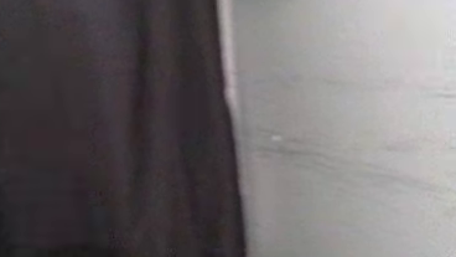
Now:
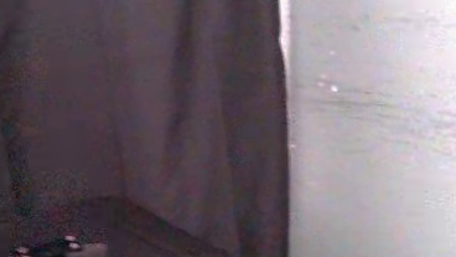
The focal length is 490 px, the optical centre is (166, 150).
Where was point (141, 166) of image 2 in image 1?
[108, 214]
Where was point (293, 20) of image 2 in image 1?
[236, 76]
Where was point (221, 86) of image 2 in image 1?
[176, 137]
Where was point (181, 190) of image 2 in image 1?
[146, 233]
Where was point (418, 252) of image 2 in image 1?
out of view
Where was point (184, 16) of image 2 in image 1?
[138, 78]
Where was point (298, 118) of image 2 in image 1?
[248, 163]
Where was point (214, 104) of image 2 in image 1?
[172, 154]
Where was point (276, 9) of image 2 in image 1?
[222, 67]
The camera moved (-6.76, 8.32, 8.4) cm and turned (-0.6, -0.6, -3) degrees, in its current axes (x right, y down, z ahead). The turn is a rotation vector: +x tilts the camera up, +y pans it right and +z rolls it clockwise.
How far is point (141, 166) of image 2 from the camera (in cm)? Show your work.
Same point in image 1: (108, 214)
Lens distortion: small
Without the rotation = (108, 214) rotated by (0.6, 0.6, 3) degrees = (110, 206)
Disparity in y = 206 - 166 = 40 px
Pixels from centre = 206 - 150 = 56 px
Depth = (focal length × move down - pixels from centre × move ahead) / disparity = (490 × 8.32 - 56 × 8.4) / 40 = (4076.8 - 470.4) / 40 = 3606.4 / 40 = 90.2 cm
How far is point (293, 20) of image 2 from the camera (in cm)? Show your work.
Same point in image 1: (236, 76)
Lens distortion: small
Without the rotation = (236, 76) rotated by (0.6, 0.6, 3) degrees = (245, 75)
Disparity in y = 75 - 20 = 55 px
Pixels from centre = 75 - 150 = -75 px
Depth = (focal length × move down - pixels from centre × move ahead) / disparity = (490 × 8.32 - (-75) × 8.4) / 55 = (4076.8 - (-630)) / 55 = 4706.8 / 55 = 85.6 cm
